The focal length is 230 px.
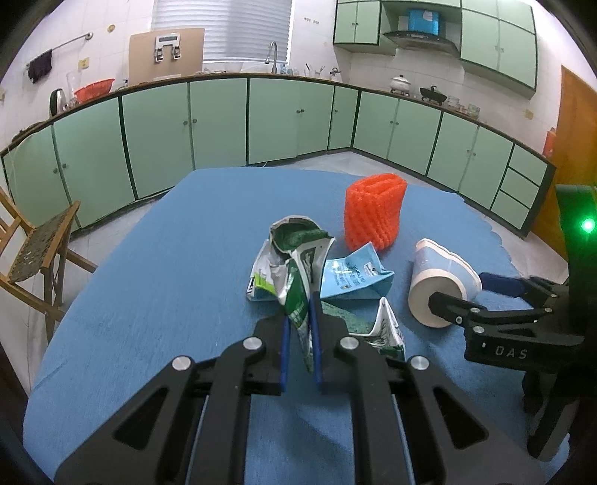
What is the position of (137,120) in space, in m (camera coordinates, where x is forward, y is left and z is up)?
(0.918, 0.935, 0.708)

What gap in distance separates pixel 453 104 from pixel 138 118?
8.143 ft

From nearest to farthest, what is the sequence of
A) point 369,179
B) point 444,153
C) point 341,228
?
1. point 369,179
2. point 341,228
3. point 444,153

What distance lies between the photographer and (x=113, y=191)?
101.8 centimetres

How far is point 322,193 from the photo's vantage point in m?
0.338

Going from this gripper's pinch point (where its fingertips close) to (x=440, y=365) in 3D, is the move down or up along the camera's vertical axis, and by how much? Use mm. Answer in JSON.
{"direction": "down", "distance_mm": 58}

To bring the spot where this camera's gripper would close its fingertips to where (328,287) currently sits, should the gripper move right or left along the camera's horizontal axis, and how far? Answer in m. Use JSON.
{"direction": "right", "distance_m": 0.023}

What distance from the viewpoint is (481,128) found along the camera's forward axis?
1306 mm

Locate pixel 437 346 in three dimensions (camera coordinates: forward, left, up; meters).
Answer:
(0.149, -0.111, -0.083)

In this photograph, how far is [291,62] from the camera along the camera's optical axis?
1.842 m

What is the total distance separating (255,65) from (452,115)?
1739mm

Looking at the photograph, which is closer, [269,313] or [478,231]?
[269,313]

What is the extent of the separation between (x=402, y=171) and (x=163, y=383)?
2460 millimetres

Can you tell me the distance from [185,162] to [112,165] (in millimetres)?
503

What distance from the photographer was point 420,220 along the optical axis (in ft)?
0.990

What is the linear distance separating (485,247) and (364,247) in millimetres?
231

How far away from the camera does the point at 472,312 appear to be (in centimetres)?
10.5

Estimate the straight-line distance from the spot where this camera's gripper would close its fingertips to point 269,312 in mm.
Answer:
51

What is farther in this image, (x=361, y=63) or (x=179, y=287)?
(x=361, y=63)

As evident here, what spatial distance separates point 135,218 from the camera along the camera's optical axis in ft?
3.715

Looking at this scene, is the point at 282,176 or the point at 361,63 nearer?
the point at 282,176

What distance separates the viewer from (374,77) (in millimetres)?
2256

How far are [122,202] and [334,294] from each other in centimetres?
149.9

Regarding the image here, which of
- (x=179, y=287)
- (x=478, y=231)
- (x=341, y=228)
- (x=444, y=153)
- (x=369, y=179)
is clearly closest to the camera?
(x=179, y=287)

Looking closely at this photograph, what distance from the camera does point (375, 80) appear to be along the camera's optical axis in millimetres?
2267

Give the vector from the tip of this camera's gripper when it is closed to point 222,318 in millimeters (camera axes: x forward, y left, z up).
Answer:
(32, 59, -22)

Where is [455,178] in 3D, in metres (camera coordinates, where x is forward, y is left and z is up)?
(1.703, -1.430, 0.611)
